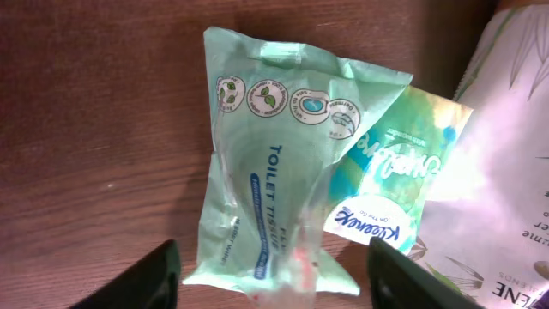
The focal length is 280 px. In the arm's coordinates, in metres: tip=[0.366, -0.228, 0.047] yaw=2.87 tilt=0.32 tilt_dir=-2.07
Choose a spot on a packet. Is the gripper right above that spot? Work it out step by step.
Packet: pixel (388, 170)
Going straight down, the gripper lands at: (271, 246)
Gap right in the image: about 0.048 m
Gap up in the image: about 0.025 m
Image right, in the arm's axes = (cos(yaw), sin(yaw)) = (cos(2.87), sin(2.87)) = (-0.963, 0.268)
Image up, in the arm's axes = (-sin(yaw), cos(yaw)) = (-0.268, -0.963)
Move = gap right * image right + gap up * image up = 0.048 * (-0.963, 0.268) + 0.025 * (-0.268, -0.963) = (-0.053, -0.011) m
Target = tip + move = (0.366, -0.228) + (-0.053, -0.011) = (0.313, -0.239) m
Length of the move = sqrt((-0.053)^2 + (-0.011)^2) = 0.054 m
Lined up (within 0.02 m)? 0.054 >= 0.02, so no
